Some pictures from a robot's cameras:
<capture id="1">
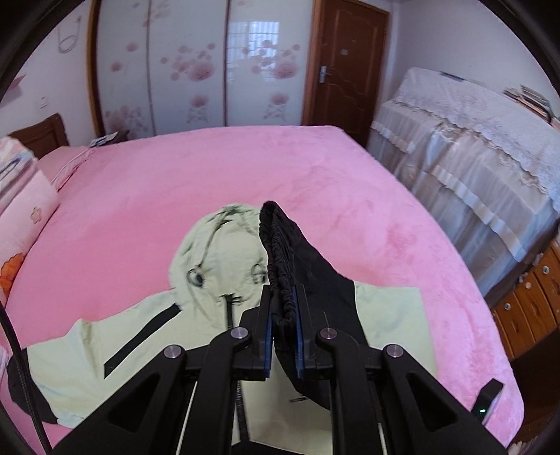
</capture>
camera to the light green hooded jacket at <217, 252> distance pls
roughly 15.6 inches
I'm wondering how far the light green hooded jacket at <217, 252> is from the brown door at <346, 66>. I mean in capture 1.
roughly 102.4 inches
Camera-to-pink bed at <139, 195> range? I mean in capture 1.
roughly 23.7 inches
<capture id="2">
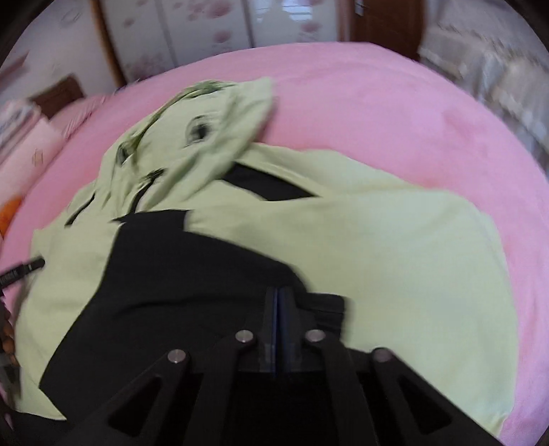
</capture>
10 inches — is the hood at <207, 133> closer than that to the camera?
yes
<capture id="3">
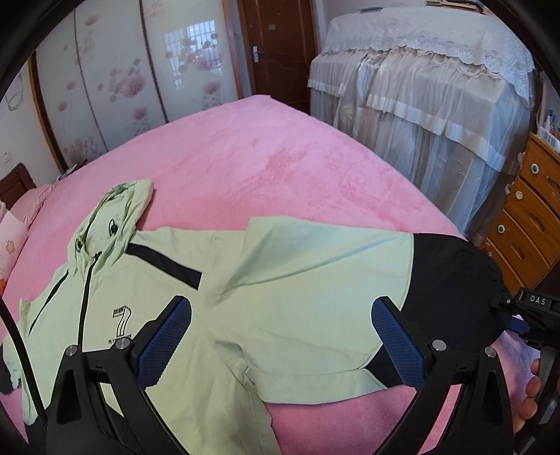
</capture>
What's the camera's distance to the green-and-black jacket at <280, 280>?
roughly 9.1 inches
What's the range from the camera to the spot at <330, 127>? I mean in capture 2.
roughly 9.3 inches
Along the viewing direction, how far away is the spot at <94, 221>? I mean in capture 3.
roughly 12.9 inches
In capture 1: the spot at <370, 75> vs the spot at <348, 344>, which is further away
the spot at <370, 75>
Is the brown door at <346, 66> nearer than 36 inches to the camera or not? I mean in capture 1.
no
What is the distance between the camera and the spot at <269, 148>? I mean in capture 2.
roughly 7.6 inches
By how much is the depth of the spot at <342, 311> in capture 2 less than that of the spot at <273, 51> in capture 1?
44.8 inches
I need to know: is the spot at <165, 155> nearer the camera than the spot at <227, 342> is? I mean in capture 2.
no
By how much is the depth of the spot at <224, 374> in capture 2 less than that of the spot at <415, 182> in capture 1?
39.7 inches
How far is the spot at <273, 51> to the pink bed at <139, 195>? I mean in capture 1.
roughly 60.6 inches
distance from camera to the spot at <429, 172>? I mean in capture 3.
roughly 28.9 inches
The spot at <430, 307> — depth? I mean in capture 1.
roughly 13.8 inches
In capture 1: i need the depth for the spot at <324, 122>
roughly 92.1 inches
